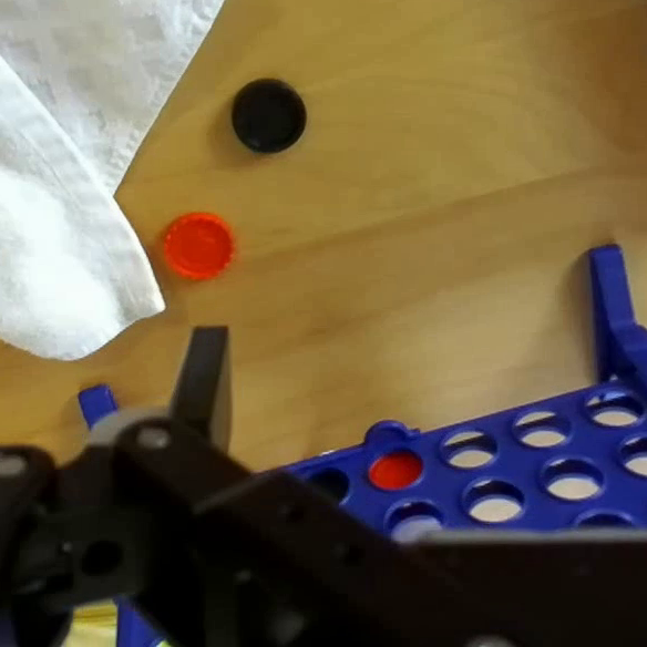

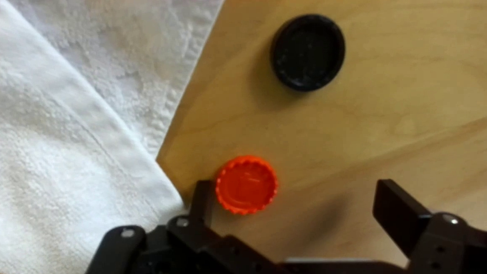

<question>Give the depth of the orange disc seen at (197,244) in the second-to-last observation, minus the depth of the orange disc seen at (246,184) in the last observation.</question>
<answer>21.6 centimetres.</answer>
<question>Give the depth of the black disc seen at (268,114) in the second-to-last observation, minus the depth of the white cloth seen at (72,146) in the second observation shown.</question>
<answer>21.5 centimetres.</answer>
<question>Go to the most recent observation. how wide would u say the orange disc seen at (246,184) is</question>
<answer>3.1 centimetres.</answer>
